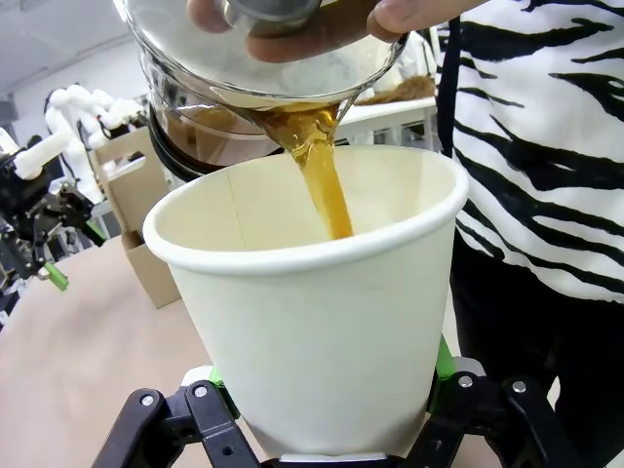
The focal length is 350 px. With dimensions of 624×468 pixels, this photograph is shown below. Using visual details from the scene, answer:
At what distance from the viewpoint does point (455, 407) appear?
0.288 feet

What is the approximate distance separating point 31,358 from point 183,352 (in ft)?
0.921

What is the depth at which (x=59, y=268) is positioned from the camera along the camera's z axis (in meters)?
0.671

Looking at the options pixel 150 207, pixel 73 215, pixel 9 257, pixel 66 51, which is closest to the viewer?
pixel 9 257

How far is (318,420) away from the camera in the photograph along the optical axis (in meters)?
0.085

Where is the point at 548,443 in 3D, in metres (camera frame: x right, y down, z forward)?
(0.060, 0.051, 0.065)

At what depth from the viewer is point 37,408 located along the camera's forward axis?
0.294 metres

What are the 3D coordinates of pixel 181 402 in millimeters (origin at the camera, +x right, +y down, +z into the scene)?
(-41, 51, 99)

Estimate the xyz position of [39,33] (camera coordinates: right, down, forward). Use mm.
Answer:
(-3188, -2428, 2689)

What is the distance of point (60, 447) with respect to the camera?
0.244 metres

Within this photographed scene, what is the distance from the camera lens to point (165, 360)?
0.347 metres

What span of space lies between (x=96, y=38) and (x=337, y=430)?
6080 millimetres

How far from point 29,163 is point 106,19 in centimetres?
495.6

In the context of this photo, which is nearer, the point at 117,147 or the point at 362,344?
the point at 362,344

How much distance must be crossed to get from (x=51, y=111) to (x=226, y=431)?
2167mm

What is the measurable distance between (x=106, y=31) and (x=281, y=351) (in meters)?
5.908

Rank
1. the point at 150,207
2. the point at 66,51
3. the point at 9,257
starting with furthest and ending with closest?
the point at 66,51 > the point at 150,207 > the point at 9,257

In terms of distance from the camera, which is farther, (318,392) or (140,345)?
(140,345)

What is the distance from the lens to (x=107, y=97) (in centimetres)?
205.2

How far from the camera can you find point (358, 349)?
0.240 feet

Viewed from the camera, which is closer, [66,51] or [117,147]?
[117,147]

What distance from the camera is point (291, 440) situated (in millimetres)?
92

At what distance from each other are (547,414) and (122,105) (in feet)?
7.645
